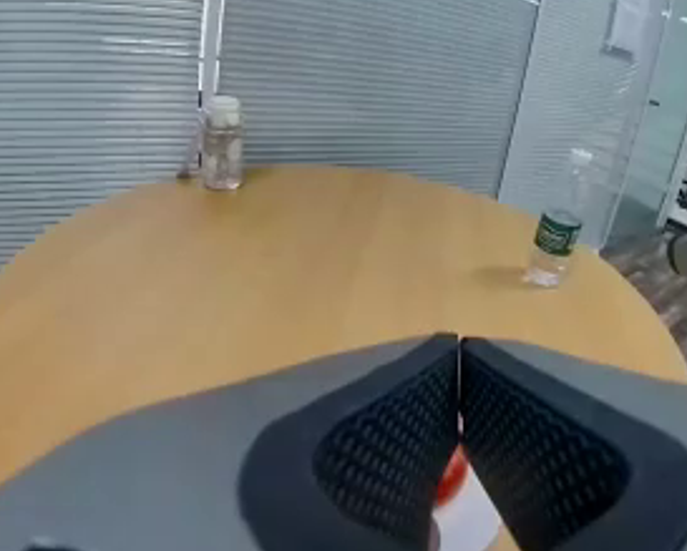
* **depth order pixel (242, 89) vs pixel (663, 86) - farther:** Pixel (663, 86)
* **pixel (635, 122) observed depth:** 1.577 meters
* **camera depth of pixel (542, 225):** 0.518 meters
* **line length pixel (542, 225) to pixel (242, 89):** 0.770 meters
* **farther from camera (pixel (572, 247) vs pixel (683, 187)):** Pixel (683, 187)
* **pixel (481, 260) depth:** 0.611 meters
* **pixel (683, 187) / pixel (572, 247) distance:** 3.404 meters
